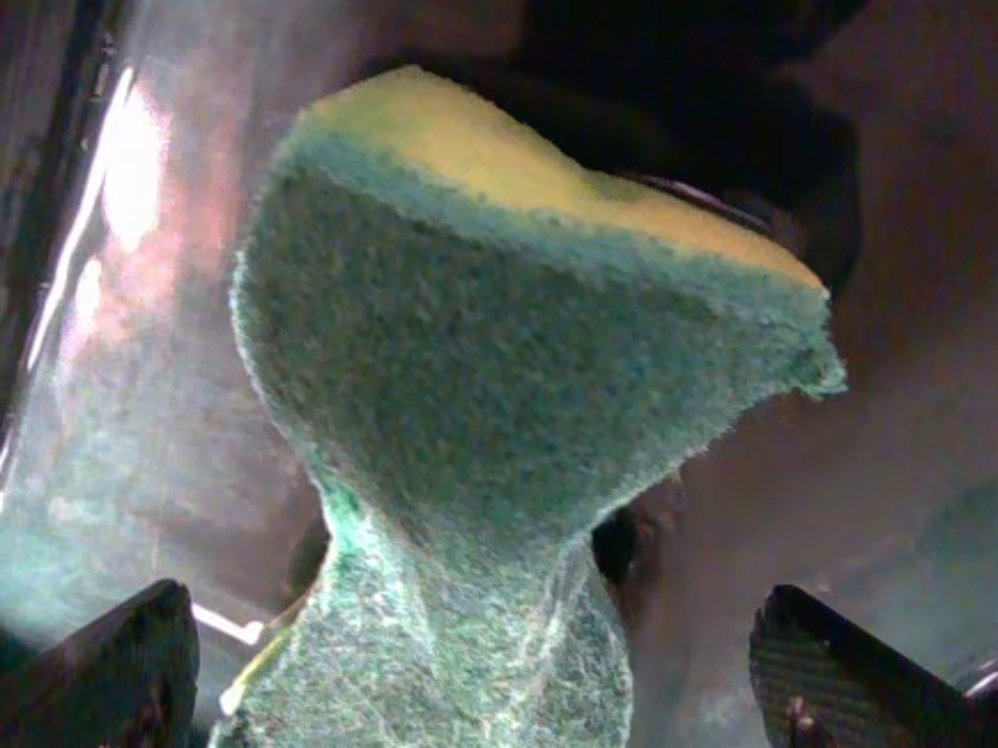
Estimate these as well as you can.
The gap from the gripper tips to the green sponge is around 4 cm.
